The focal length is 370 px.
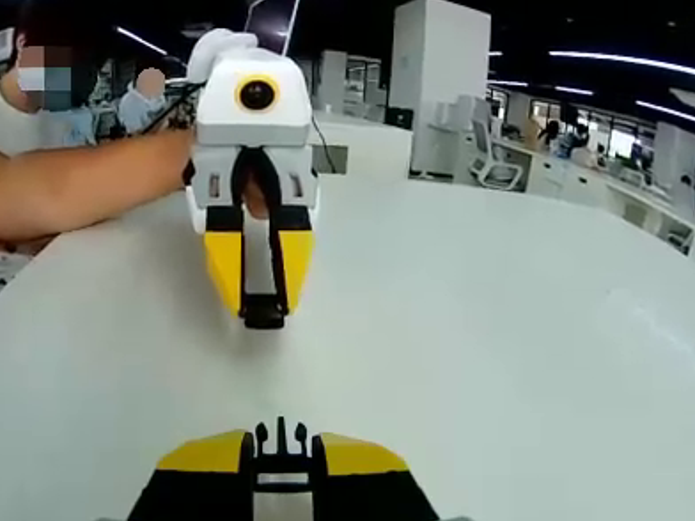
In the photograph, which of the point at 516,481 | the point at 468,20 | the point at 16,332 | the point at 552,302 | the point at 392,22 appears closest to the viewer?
the point at 516,481

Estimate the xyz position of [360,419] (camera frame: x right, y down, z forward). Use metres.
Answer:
(0.008, 0.073, 0.163)

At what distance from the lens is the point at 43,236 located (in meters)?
0.298

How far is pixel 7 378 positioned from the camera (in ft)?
0.431

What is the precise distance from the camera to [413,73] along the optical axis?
4.406 meters

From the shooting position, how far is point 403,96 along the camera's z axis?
473.7 centimetres

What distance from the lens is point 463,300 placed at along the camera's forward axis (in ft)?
0.929

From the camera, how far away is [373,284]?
29.1 centimetres

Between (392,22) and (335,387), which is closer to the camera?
(335,387)

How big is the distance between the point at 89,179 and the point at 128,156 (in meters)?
0.046

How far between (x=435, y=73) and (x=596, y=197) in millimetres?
2917

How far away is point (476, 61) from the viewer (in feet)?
13.959

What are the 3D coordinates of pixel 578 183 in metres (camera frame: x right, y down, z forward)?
(1.679, -0.549, 2.267)

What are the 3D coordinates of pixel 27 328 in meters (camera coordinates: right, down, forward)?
(-0.202, 0.043, 0.172)

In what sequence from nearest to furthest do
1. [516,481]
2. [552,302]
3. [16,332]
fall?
[516,481]
[16,332]
[552,302]

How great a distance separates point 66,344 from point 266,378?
0.123 m

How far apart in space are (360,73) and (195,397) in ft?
20.080

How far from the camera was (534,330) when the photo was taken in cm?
25.3

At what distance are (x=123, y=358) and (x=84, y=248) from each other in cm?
18.2

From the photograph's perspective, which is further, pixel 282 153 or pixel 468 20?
pixel 468 20

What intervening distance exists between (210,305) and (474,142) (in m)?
3.751

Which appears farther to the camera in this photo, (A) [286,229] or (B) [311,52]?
(B) [311,52]

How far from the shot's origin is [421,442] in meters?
0.153
